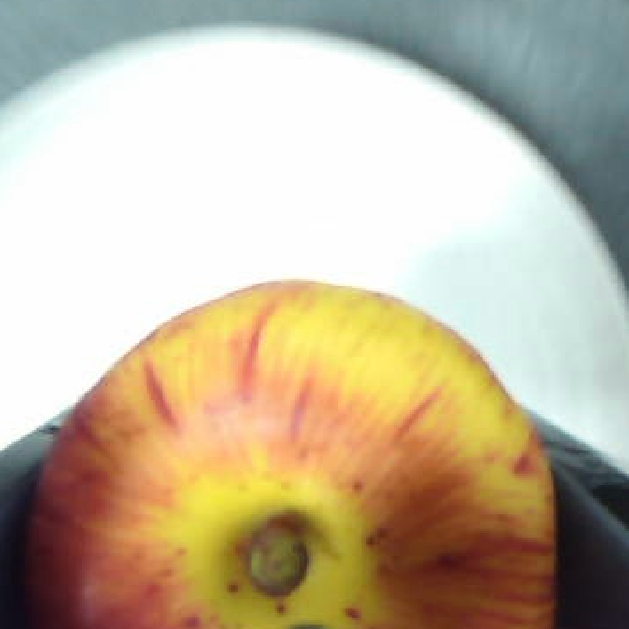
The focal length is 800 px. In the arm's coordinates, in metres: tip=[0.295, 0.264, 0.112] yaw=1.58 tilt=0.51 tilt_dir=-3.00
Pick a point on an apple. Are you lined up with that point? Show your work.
Apple: pixel (302, 459)
Going straight down, the gripper lands at: (294, 424)
Offset right in the picture ≈ 0.004 m
Offset up in the picture ≈ -0.001 m
Picture right, in the arm's axes = (cos(yaw), sin(yaw)) = (cos(1.58), sin(1.58)) = (-0.009, 1.000)
Picture up, in the arm's axes = (-sin(yaw), cos(yaw)) = (-1.000, -0.009)
Move = offset right × picture right + offset up × picture up = 0.004 × (-0.009, 1.000) + (-0.001) × (-1.000, -0.009) = (0.001, 0.004) m
Goal = tip + move = (0.295, 0.264) + (0.001, 0.004) = (0.296, 0.268) m
Length of the move = √(0.001² + 0.004²) = 0.004 m
Lined up (within 0.02 m)? 0.004 < 0.02, so yes
